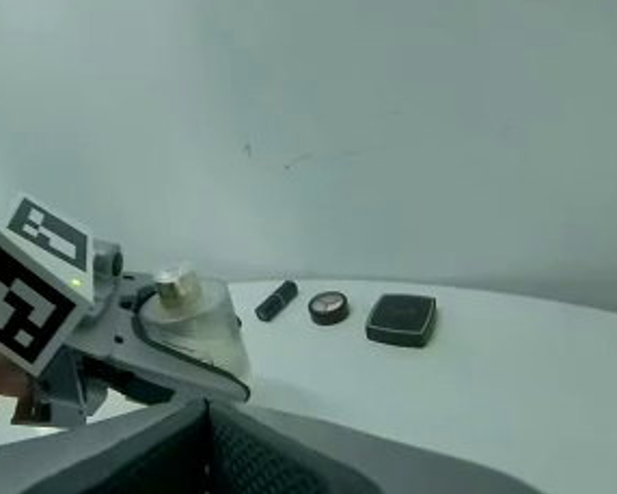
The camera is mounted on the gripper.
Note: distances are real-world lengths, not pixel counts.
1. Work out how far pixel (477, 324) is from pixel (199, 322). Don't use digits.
twenty-nine centimetres
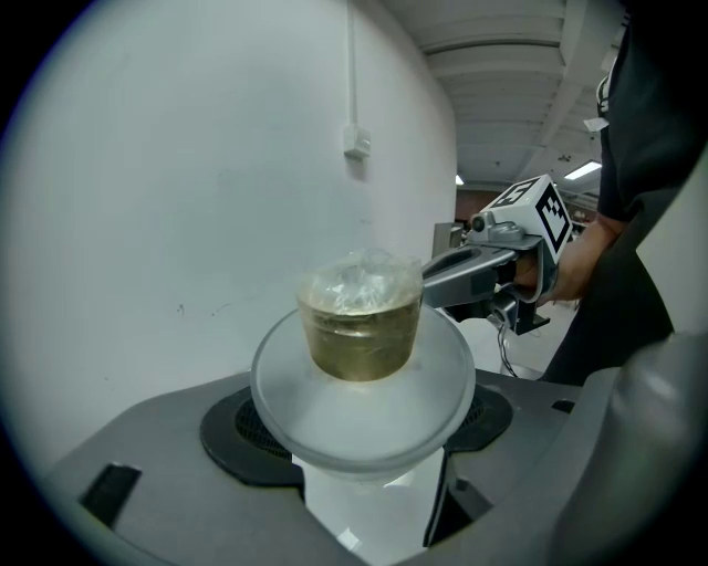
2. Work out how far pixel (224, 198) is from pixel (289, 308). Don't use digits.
thirty-one centimetres
